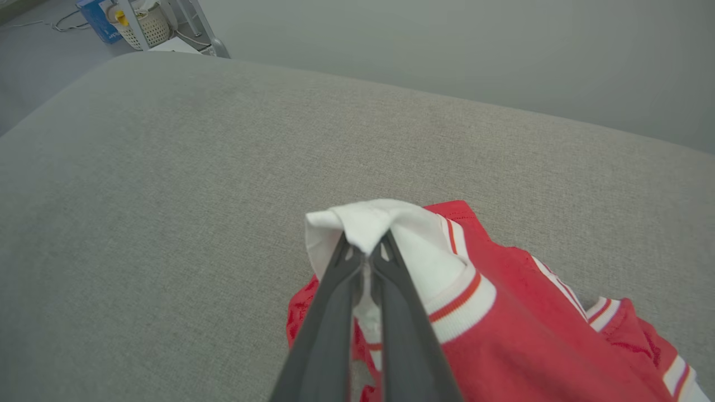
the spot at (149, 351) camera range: 0.203 m.
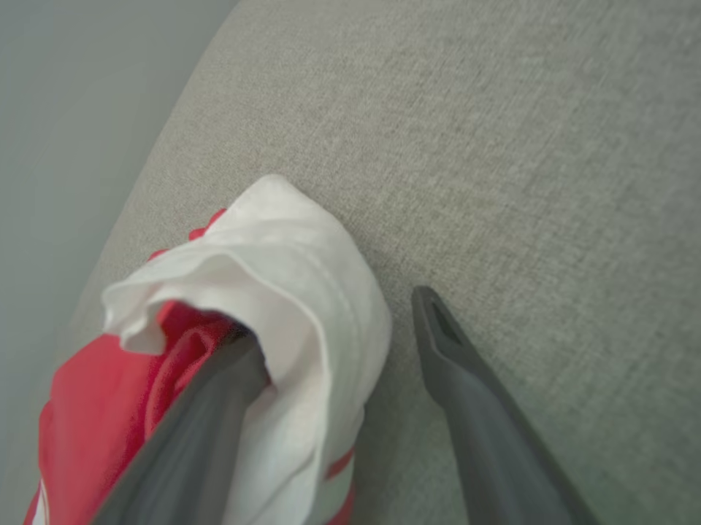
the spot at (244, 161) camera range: 0.189 m.
